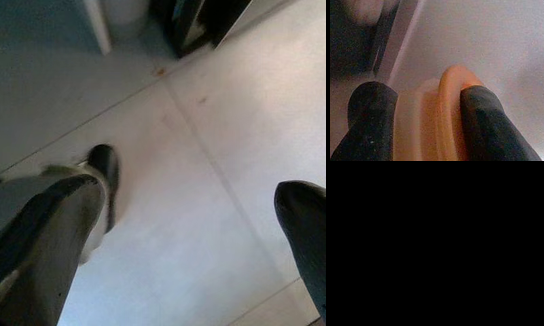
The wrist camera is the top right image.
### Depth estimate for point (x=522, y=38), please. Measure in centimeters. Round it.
39 cm

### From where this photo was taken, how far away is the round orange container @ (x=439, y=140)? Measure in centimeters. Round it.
7 cm

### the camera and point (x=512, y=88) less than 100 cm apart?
Yes

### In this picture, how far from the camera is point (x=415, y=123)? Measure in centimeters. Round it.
7 cm

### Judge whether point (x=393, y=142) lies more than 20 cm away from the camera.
No

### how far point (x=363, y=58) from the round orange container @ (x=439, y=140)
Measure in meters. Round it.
0.82 m

